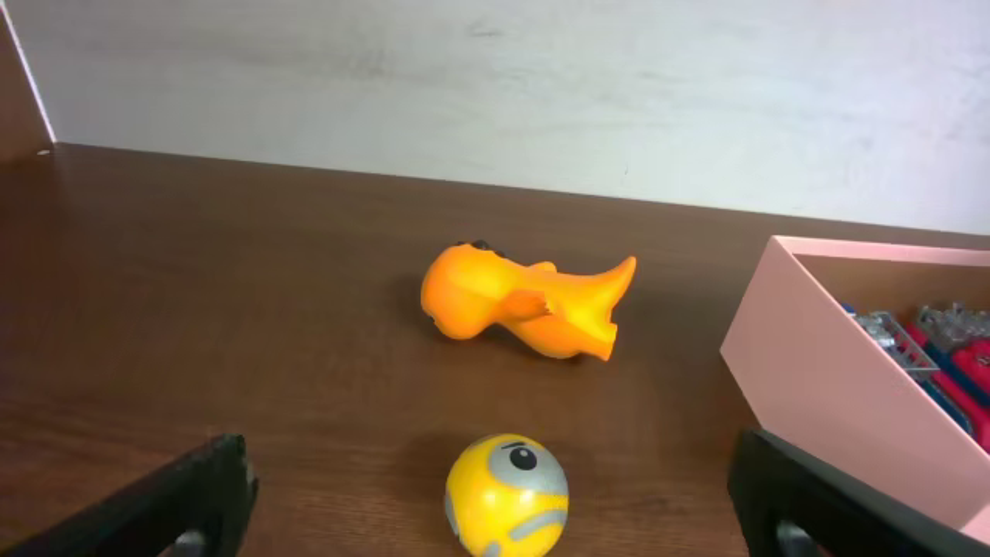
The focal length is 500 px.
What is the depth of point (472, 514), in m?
0.21
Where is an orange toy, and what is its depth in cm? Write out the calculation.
Position in the image: (551, 307)
Opposite edges: (423, 289), (611, 309)
Size in the image = √((611 − 423)² + (309 − 289)²) = 189 px
Actual size ≈ 12.8 cm
Depth = focal length × actual size / size in the image = 500 × 12.8 / 189 = 33.9 cm
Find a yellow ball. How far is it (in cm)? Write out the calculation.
Position in the image: (506, 481)
Opposite edges: (446, 495), (566, 495)
Size in the image = 566 − 446 = 120 px
Actual size ≈ 5.4 cm
Depth = focal length × actual size / size in the image = 500 × 5.4 / 120 = 22.5 cm
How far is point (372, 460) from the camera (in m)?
0.28
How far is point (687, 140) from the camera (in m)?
0.58
